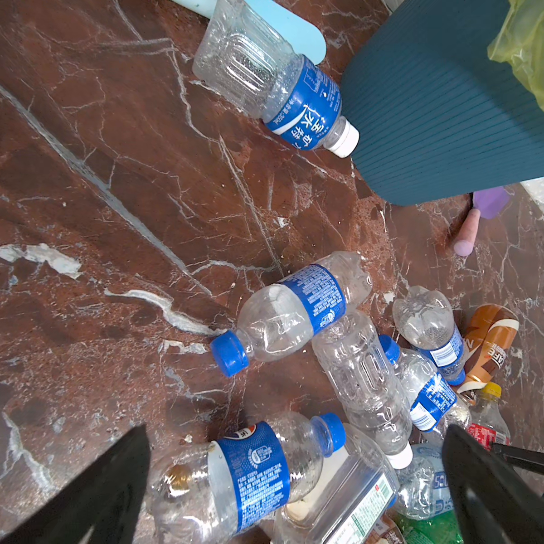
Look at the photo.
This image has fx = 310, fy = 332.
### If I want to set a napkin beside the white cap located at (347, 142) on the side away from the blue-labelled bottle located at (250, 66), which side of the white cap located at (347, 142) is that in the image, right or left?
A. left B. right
B

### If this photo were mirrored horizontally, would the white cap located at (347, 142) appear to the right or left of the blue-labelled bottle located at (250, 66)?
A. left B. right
A

